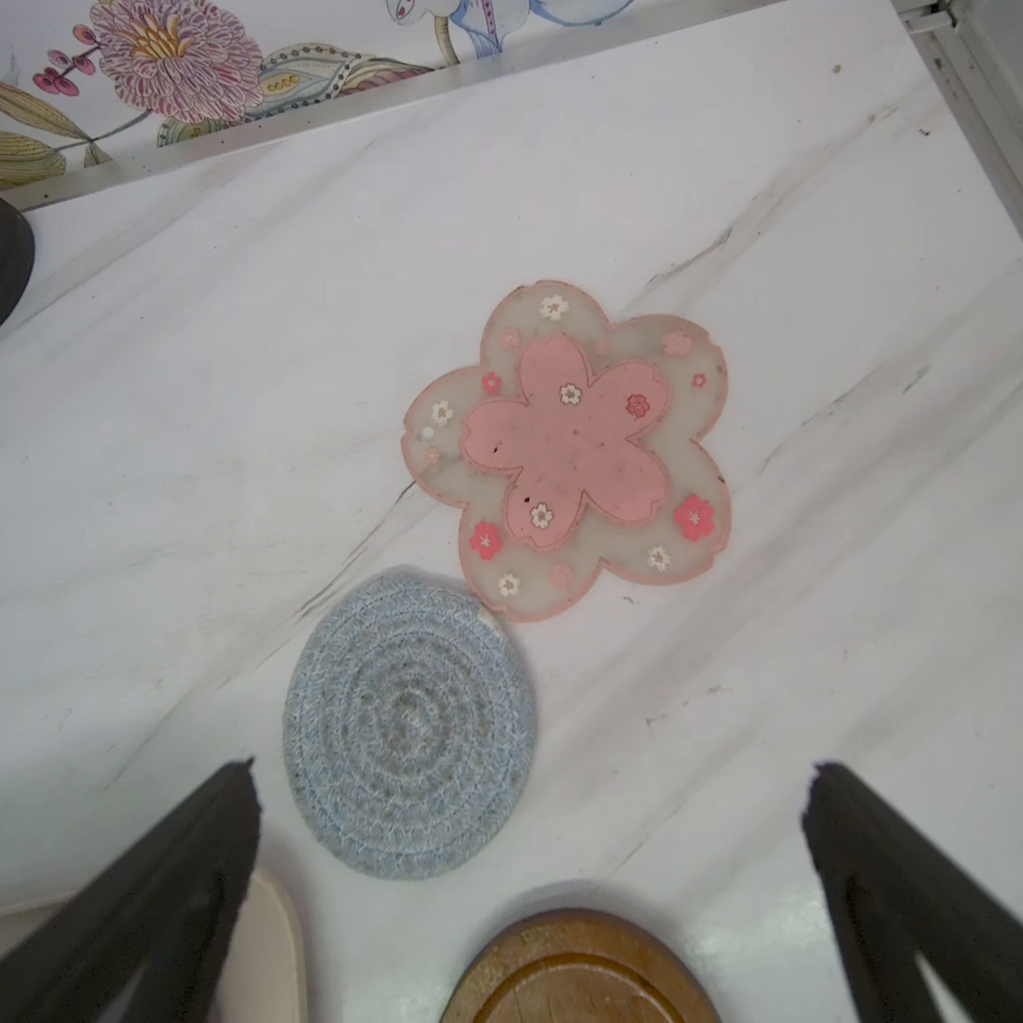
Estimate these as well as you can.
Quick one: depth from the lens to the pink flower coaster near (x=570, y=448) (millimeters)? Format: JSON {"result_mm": 272}
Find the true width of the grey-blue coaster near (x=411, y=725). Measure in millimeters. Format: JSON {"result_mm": 107}
